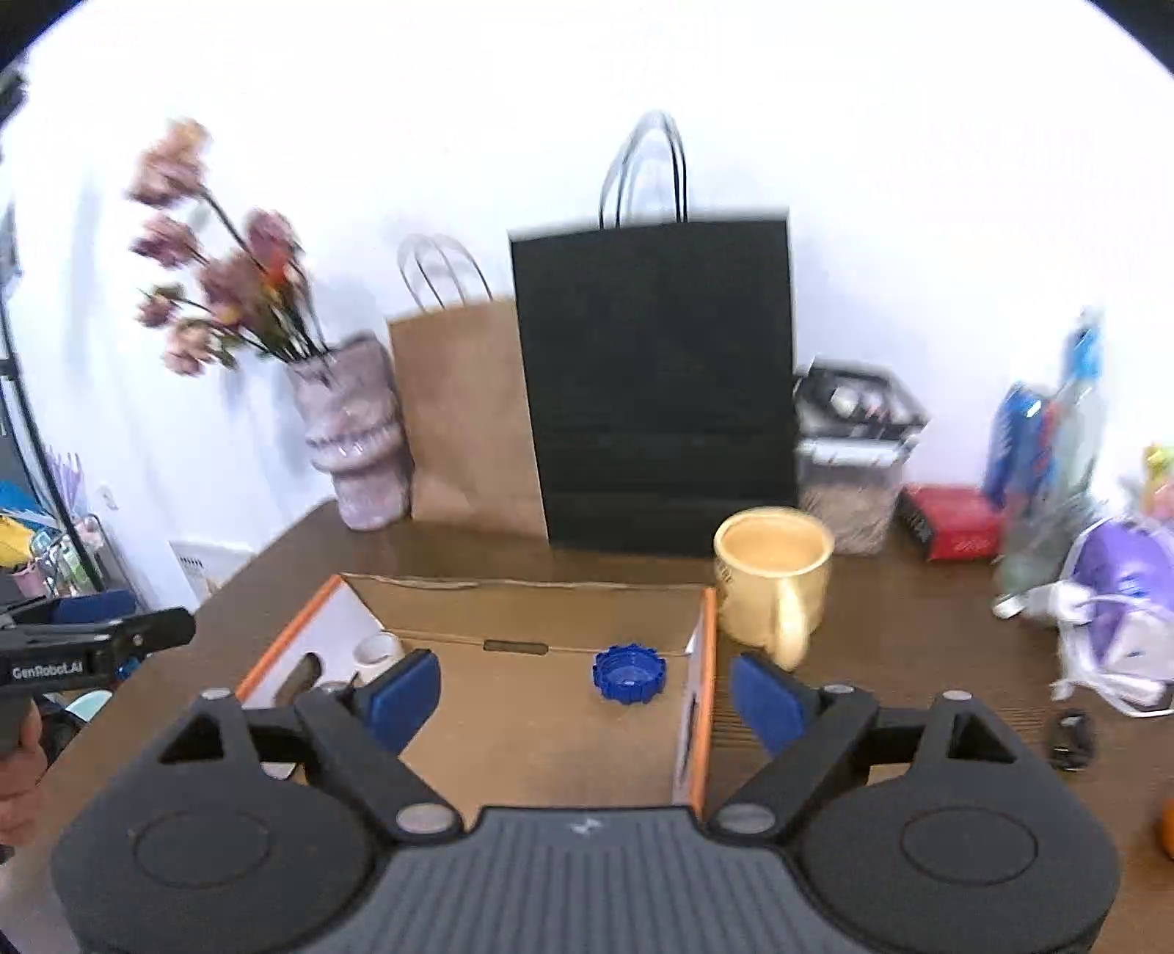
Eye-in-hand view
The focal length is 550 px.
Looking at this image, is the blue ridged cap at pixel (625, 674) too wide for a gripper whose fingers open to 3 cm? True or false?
true

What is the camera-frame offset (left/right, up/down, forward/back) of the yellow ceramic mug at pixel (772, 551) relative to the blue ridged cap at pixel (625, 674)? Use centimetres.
13.1 right; 9.0 up; 5.3 forward

